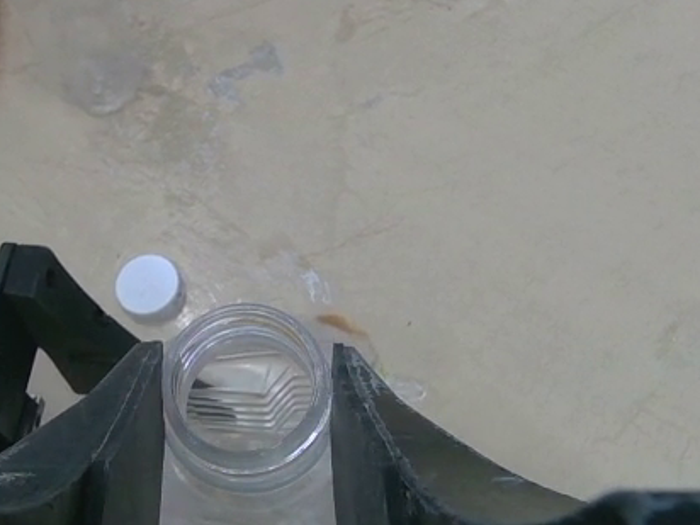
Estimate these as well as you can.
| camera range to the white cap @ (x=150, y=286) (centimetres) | 39.5 |
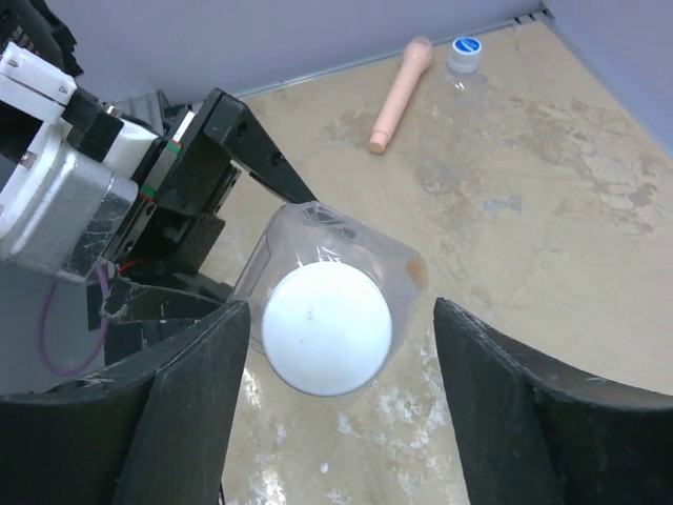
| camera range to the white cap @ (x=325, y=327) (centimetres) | 11.7 |
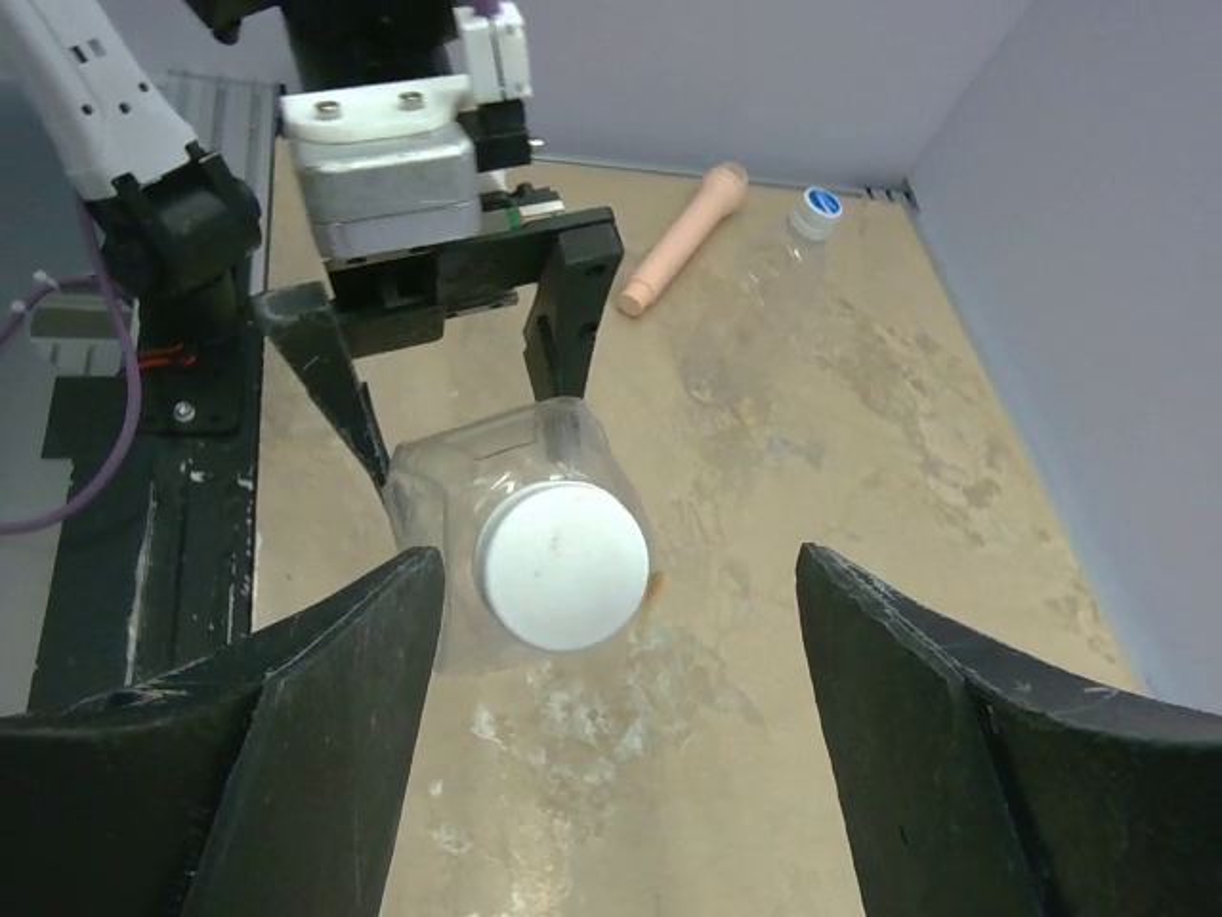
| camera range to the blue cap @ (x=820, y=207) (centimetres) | 51.1 |
